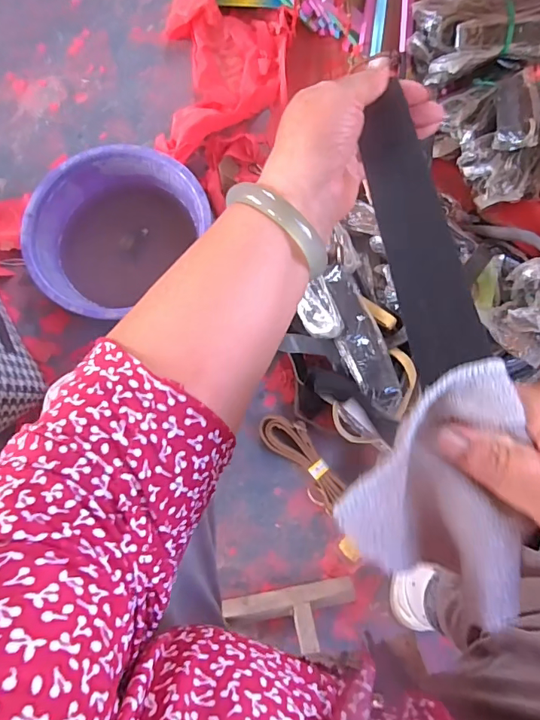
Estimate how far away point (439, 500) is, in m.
0.19
